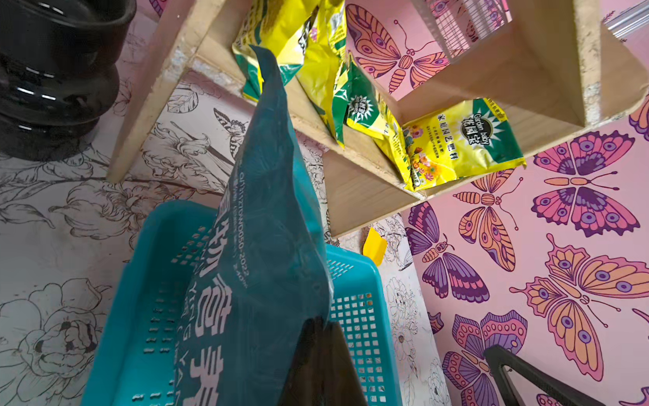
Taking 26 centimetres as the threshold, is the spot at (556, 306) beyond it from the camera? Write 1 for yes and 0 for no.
1
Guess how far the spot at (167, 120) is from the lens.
The distance between the lens and the spot at (167, 120) is 37.3 centimetres.
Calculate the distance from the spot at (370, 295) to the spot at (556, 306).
The real-world distance between the spot at (370, 295) and the spot at (556, 306) is approximately 50.0 centimetres.
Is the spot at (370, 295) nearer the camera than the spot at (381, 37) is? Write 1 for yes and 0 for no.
1
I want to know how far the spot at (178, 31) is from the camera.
The depth of the spot at (178, 31) is 16.4 centimetres.
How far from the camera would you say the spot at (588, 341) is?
From where the picture was taken, the spot at (588, 341) is about 56.2 centimetres away.
